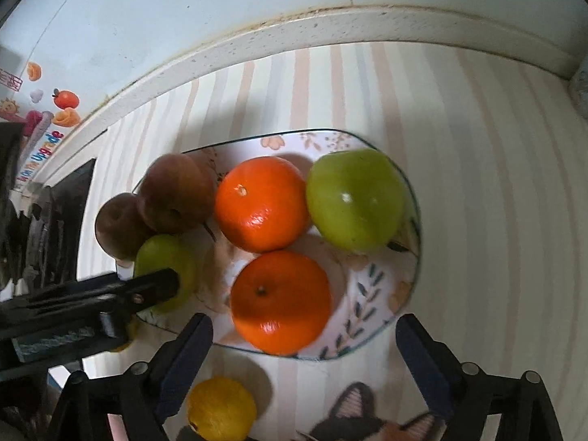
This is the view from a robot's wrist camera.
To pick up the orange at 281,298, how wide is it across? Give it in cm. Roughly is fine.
about 6 centimeters
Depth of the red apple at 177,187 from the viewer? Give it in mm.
about 157 millimeters
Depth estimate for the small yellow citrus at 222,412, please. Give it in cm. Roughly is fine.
about 14 centimeters
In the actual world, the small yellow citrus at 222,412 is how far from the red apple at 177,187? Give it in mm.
about 161 millimeters
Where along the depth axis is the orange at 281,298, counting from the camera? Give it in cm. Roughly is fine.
about 13 centimeters
